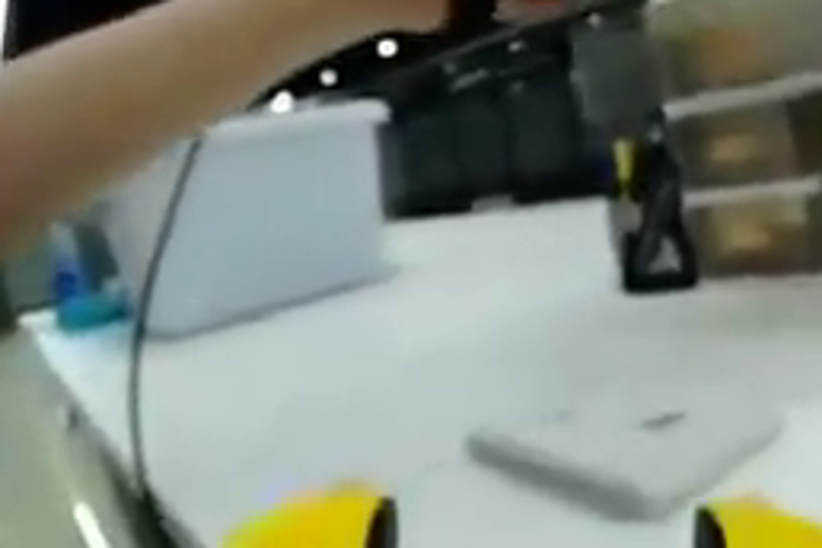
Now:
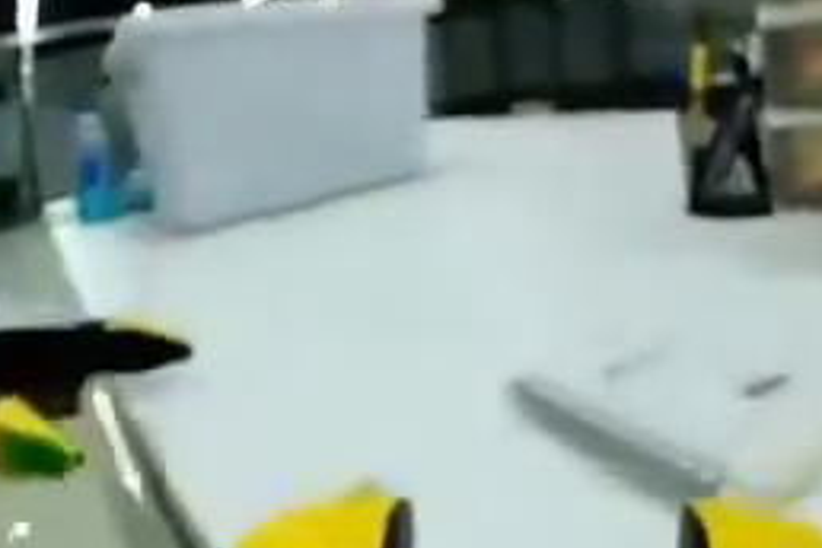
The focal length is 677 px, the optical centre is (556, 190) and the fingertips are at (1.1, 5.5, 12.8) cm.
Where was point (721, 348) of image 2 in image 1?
[651, 400]
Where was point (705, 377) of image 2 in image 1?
[627, 419]
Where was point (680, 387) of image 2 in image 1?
[606, 428]
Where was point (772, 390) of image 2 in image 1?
[672, 423]
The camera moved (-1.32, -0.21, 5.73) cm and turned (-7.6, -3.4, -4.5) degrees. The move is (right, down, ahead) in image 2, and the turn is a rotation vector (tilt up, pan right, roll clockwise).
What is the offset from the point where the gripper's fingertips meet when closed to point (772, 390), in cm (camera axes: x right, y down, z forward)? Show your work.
In image 1: (672, 423)
Lens distortion: too large to triangulate
Depth ≈ 20.7 cm
Right of the camera ≈ 7.1 cm
Down from the camera ≈ 6.6 cm
Offset = (right, down, depth) − fingertips = (7.1, 6.6, 20.7) − (1.1, 5.5, 12.8) = (6.0, 1.1, 7.9) cm
Between the fingers? no
